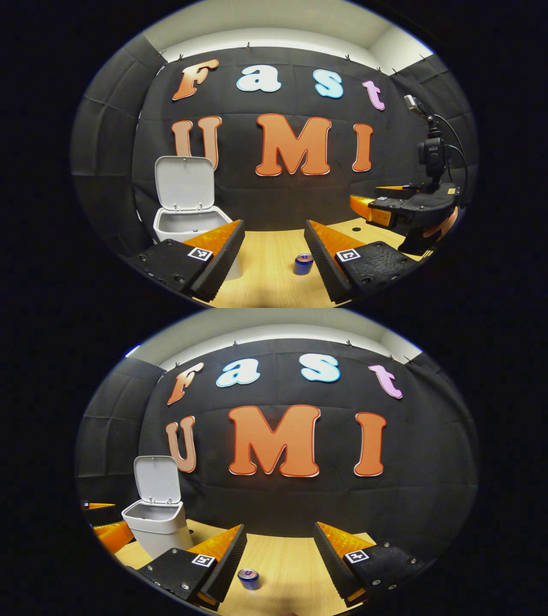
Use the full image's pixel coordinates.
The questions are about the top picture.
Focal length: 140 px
Question: Which object lies further away from the lens, the table at (274, 252) or the bin at (180, 220)?
Answer: The table

Question: Which object lies further away from the lens, the spot at pixel (253, 116) or the spot at pixel (328, 246)?
Answer: The spot at pixel (253, 116)

Question: Which object lies further away from the lens, the spot at pixel (383, 118) or the spot at pixel (328, 248)?
Answer: The spot at pixel (383, 118)

Question: Which object lies further away from the lens, the spot at pixel (350, 190) or the spot at pixel (337, 249)?
Answer: The spot at pixel (350, 190)

Question: Range to the spot at pixel (184, 71)?
Answer: ~0.670 m

Question: What's the length of the vector from the table at (274, 252) to the bin at (180, 220)?
Answer: ~0.428 m

